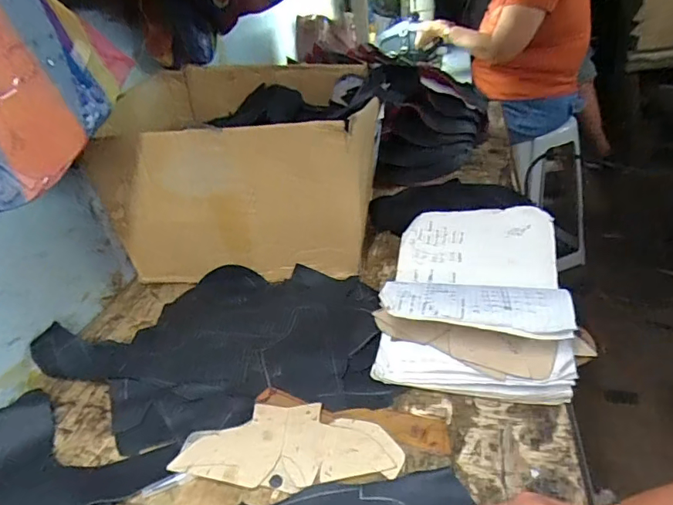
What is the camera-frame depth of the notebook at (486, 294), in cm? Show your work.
Edges: (373, 314), (575, 314)
Real size parallel to the image plane ≈ 24.4 cm
Size in pixels = 575 − 373 = 202 px
Focal length ≈ 470 px
Distance from the camera = focal length × real size ÷ size in pixels = 470 × 24.4 ÷ 202 = 56.8 cm
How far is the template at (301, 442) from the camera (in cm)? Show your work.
Edges: (170, 463), (404, 463)
Real size parallel to the image plane ≈ 23.0 cm
Size in pixels = 404 − 170 = 234 px
Distance from the camera = focal length × real size ÷ size in pixels = 470 × 23.0 ÷ 234 = 46.2 cm
